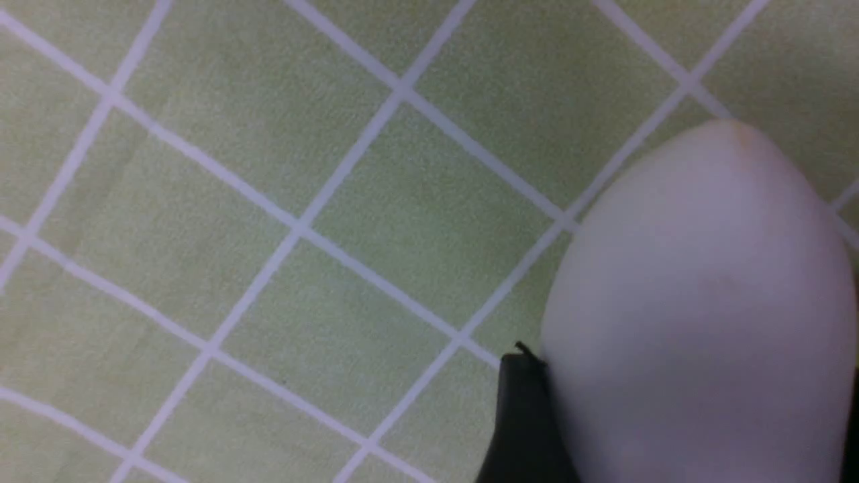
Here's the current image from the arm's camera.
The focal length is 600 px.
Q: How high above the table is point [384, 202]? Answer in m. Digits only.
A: 0.000
